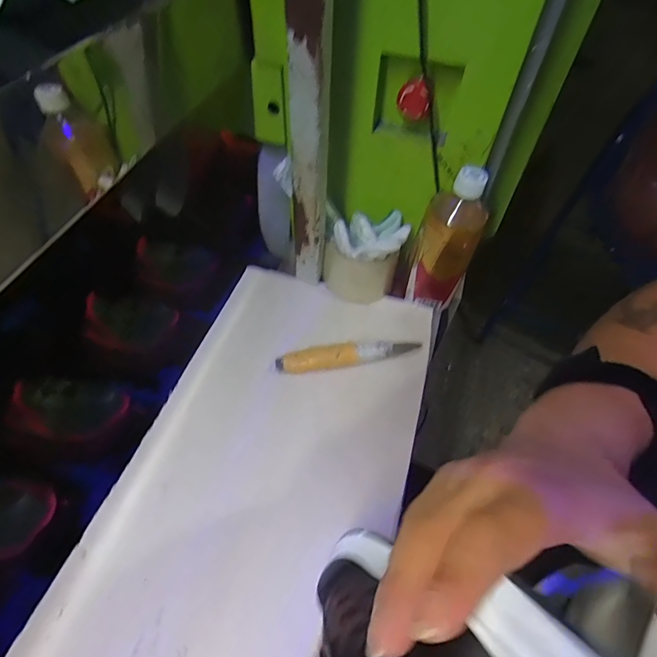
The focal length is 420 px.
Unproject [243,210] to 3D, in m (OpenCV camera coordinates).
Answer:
(-0.128, -0.177, 0.637)

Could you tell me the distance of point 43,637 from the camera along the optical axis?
32.4cm

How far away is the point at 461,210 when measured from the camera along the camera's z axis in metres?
0.45

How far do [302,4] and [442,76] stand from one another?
15.9 cm

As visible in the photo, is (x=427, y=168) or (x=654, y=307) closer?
(x=654, y=307)

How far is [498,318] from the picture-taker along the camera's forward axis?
71.12 inches

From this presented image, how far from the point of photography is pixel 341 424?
454 mm

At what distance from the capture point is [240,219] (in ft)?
2.12

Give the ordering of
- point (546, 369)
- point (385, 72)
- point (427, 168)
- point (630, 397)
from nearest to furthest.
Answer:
1. point (630, 397)
2. point (385, 72)
3. point (427, 168)
4. point (546, 369)

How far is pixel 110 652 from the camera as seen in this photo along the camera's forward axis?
32.4cm

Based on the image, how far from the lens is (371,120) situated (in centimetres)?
46.7

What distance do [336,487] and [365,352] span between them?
0.15 metres

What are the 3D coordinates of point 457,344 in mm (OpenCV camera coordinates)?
(471, 58, 1544)

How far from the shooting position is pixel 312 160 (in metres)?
0.42

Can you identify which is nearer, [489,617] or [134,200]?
[489,617]

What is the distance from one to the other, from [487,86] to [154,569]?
513 millimetres

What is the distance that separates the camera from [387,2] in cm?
37.0

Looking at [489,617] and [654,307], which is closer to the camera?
[489,617]

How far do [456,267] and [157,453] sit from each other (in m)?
0.38

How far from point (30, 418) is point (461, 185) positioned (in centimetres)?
49.4

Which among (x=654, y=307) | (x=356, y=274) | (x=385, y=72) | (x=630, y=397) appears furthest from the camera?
(x=356, y=274)

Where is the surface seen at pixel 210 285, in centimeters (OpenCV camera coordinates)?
(-15.9, -5.8, 57.2)

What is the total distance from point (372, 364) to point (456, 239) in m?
0.17
